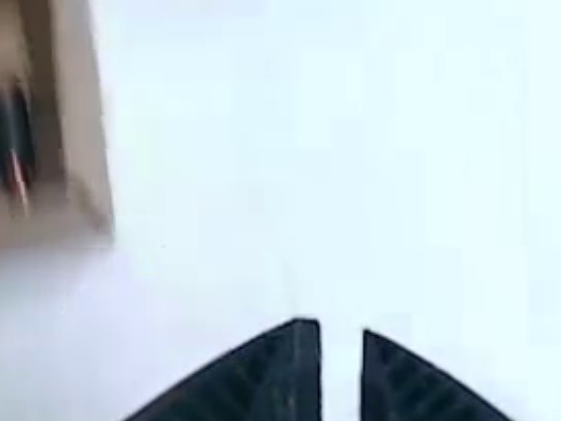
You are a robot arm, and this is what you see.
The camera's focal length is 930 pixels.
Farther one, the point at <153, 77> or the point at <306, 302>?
In terms of distance to the camera, between the point at <153, 77> and the point at <306, 302> the larger belongs to the point at <153, 77>.

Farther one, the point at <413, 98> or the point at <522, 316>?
In terms of distance to the camera, between the point at <413, 98> and the point at <522, 316> the larger belongs to the point at <413, 98>.

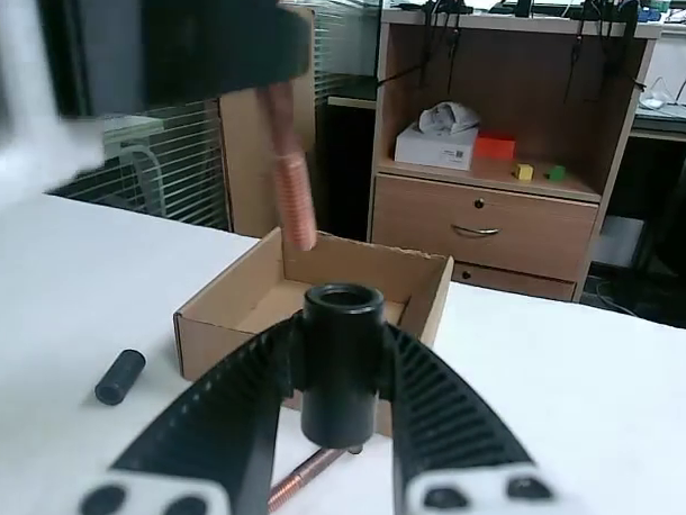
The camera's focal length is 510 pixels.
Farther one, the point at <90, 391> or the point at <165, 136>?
In terms of distance to the camera, between the point at <90, 391> and the point at <165, 136> the larger belongs to the point at <165, 136>.

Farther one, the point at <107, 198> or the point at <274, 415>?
In terms of distance to the camera, between the point at <107, 198> and the point at <274, 415> the larger belongs to the point at <107, 198>.

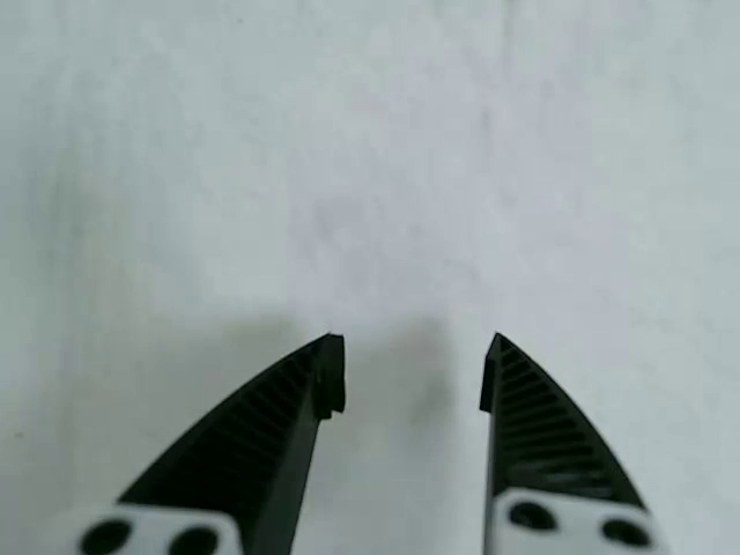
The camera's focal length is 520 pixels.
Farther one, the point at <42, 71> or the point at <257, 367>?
In terms of distance to the camera, between the point at <42, 71> and the point at <257, 367> the larger belongs to the point at <42, 71>.

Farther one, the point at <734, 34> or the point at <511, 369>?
In terms of distance to the camera, between the point at <734, 34> and the point at <511, 369> the larger belongs to the point at <734, 34>.

